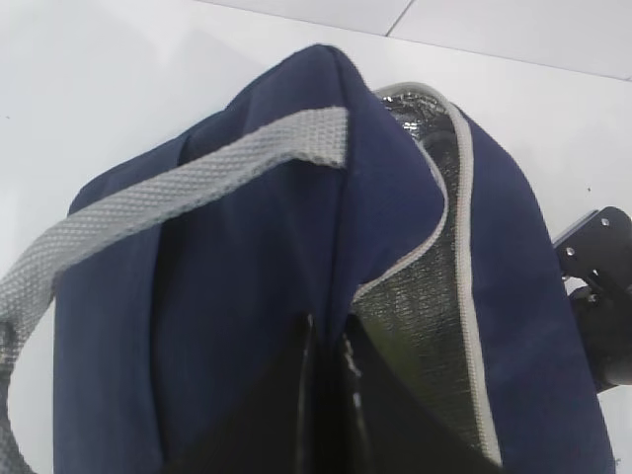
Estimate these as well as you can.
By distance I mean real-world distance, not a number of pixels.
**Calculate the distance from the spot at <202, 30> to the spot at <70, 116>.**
roughly 147 mm

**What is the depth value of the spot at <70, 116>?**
roughly 362 mm

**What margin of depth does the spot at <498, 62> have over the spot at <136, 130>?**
roughly 220 mm

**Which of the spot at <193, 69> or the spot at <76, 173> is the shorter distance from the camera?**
the spot at <76, 173>

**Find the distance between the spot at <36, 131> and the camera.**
roughly 347 mm

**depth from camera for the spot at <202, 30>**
roughly 442 mm

